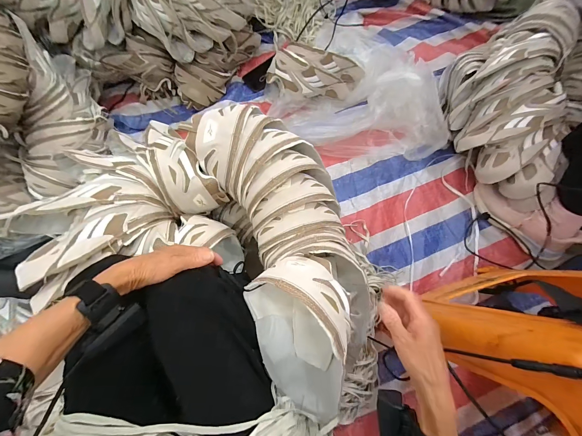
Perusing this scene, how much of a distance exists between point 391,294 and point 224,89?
0.776 metres

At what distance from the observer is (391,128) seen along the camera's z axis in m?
0.772

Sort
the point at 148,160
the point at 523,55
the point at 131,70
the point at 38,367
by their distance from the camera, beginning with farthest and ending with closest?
the point at 131,70 > the point at 523,55 > the point at 148,160 > the point at 38,367

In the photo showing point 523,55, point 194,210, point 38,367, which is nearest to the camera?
point 38,367

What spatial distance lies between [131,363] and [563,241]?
91.4 cm

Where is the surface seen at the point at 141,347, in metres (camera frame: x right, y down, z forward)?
(-0.192, 0.167, 0.327)

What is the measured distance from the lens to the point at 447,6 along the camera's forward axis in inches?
34.03

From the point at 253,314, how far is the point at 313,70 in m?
0.655

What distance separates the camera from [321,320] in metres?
0.323

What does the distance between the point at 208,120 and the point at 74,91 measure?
0.457m

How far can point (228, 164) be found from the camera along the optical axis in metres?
0.452

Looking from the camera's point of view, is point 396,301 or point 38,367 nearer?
point 38,367

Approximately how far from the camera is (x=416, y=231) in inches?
28.06

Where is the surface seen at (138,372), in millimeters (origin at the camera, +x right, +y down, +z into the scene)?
(-192, 194, 320)

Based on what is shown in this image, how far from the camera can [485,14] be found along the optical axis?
866 millimetres

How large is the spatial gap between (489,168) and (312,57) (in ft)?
1.833

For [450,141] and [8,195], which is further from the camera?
[450,141]

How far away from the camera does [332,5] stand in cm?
89.1

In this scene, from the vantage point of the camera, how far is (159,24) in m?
0.640

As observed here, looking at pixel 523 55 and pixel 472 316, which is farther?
pixel 523 55

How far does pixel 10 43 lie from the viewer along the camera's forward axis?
525 millimetres

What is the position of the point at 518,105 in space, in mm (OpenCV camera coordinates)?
(543, -267, 605)

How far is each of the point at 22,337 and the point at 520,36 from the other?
1010 millimetres
